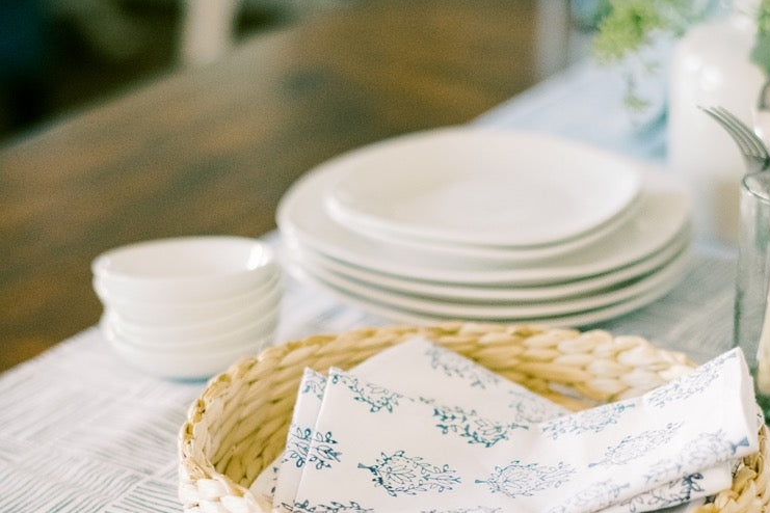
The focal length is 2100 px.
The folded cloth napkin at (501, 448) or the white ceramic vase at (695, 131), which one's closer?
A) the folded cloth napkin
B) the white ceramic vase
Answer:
A) the folded cloth napkin
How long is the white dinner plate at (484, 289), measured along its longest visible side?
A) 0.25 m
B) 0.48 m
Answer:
A) 0.25 m
